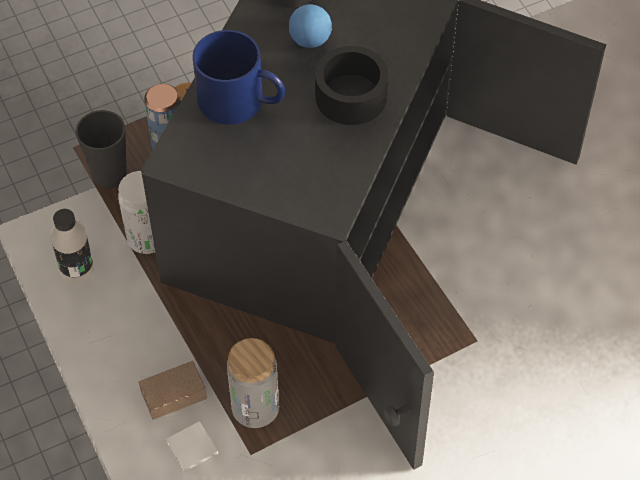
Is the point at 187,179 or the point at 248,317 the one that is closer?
the point at 187,179

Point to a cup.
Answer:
[103,146]

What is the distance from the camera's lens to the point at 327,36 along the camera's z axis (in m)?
2.059

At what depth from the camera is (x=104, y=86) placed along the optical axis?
346.2 cm

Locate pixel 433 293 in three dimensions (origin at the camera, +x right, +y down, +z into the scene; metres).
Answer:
(0.165, 0.078, 2.182)

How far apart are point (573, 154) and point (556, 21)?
0.955 feet

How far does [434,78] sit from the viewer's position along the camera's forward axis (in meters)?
2.221

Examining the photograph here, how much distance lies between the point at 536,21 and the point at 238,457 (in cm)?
73.4

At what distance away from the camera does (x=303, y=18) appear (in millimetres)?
2039

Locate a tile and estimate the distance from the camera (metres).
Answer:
(192, 446), 2.041 metres

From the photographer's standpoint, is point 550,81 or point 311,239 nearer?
point 311,239

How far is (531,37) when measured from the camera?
83.64 inches

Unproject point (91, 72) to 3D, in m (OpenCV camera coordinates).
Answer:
(-0.530, -0.388, 3.485)

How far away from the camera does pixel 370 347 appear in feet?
6.448

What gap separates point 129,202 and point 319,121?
0.999ft

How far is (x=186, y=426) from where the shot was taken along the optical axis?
2067 mm

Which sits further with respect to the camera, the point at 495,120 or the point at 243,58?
the point at 495,120

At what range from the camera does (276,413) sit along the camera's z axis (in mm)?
2062

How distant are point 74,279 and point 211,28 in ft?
4.865
